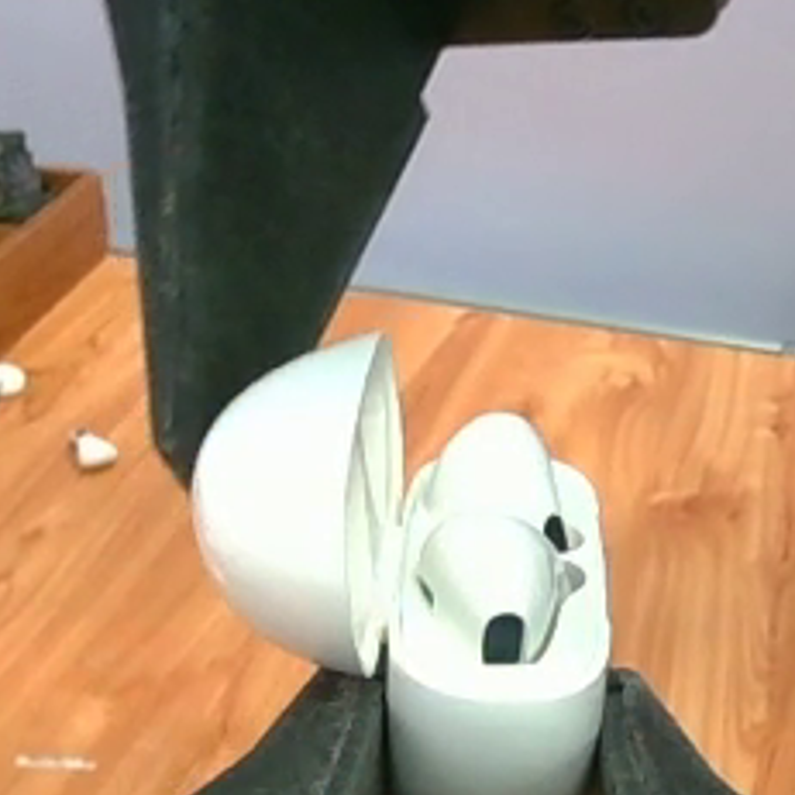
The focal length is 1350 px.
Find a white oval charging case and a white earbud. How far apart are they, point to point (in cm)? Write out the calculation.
White oval charging case: pixel (311, 521), depth ≈ 11.7 cm
White earbud: pixel (486, 573), depth ≈ 12.2 cm
Offset across the image ≈ 1.6 cm
Depth offset = 12.2 - 11.7 = 0.5 cm
Total distance = √(offset across the image² + depth offset²) = √(1.6² + 0.5²) = 1.7 cm
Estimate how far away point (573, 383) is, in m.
0.671
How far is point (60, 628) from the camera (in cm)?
49.3
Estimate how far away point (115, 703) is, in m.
0.461
